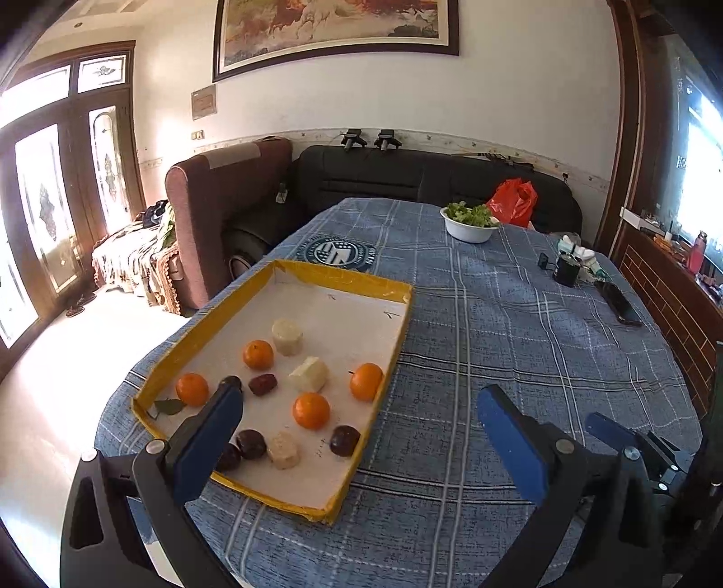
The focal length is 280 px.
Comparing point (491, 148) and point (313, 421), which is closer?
point (313, 421)

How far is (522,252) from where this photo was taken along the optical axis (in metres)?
0.592

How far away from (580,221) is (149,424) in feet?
6.662

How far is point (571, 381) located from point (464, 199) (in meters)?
1.390

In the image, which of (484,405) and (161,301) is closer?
(484,405)

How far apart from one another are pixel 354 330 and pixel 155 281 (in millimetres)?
1705

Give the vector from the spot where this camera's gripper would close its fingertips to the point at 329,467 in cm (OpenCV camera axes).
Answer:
(-2.7, 10.9, 8.3)

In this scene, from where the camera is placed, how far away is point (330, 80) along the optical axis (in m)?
1.436

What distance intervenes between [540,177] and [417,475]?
176.7 cm

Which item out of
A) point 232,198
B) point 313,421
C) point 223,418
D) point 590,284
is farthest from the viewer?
point 232,198

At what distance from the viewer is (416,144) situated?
1571 mm

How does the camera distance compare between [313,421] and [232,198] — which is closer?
[313,421]

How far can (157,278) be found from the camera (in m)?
1.405

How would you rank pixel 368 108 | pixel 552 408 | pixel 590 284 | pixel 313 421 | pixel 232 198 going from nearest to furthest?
1. pixel 313 421
2. pixel 552 408
3. pixel 590 284
4. pixel 232 198
5. pixel 368 108

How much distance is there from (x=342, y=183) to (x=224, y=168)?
70.7 centimetres

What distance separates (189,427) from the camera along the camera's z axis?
0.233ft

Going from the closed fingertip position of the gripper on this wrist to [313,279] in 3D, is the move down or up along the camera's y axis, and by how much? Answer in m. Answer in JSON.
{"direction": "up", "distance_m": 0.074}

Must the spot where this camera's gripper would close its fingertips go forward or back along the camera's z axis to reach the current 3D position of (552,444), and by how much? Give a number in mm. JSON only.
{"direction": "back", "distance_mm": 68}

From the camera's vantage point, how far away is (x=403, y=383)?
299 millimetres

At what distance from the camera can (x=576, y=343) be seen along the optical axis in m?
0.343

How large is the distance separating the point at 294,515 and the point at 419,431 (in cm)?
14.2

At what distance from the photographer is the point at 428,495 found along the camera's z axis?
0.628ft

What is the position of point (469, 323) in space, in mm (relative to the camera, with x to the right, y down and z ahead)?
(160, 27, 385)

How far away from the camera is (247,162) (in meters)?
1.359

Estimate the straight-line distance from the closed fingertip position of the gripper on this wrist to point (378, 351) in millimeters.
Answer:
207

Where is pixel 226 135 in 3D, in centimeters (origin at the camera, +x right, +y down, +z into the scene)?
(-113.1, -143.0, 182.9)

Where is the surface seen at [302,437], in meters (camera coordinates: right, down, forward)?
(-0.054, 0.125, 0.237)
